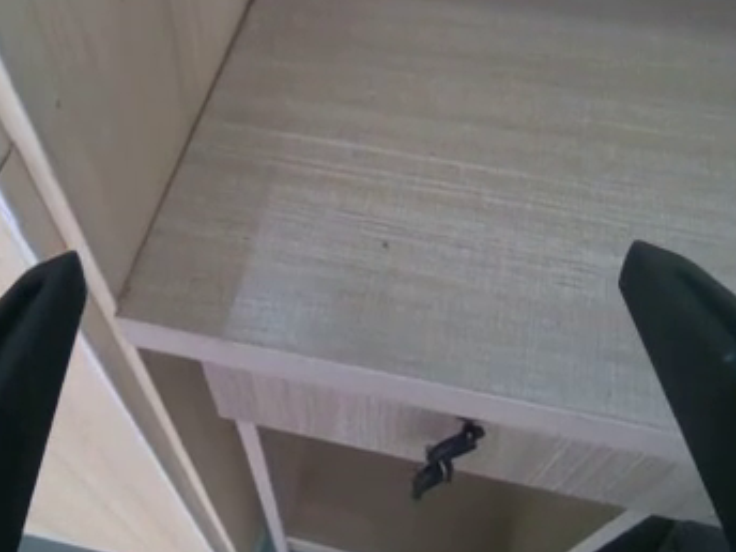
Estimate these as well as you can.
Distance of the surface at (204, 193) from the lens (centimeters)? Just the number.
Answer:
36.3
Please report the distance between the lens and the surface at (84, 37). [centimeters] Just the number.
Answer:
25.3
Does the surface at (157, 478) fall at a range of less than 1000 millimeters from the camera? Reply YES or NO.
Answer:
YES
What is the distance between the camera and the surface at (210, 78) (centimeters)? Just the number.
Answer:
40.0
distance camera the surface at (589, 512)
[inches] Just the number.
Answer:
23.0
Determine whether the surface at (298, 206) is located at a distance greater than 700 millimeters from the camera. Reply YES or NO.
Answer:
NO
